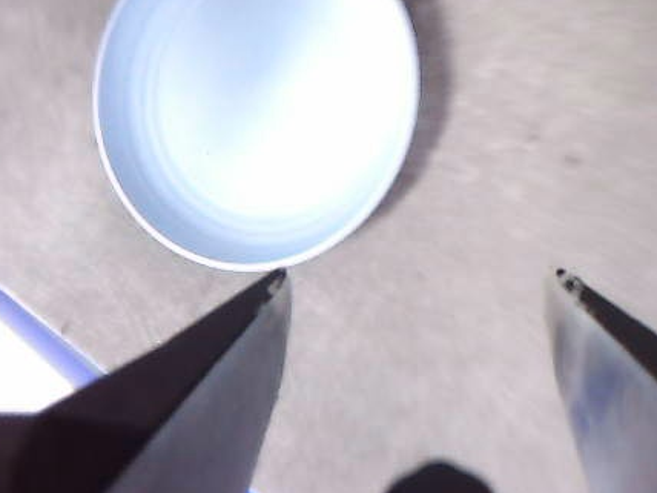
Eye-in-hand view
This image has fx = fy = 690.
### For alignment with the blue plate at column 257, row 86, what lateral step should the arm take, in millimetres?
101 mm to the left

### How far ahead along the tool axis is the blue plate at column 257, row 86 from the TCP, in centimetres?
27.9 cm

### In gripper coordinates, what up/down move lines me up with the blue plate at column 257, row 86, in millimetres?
39 mm down

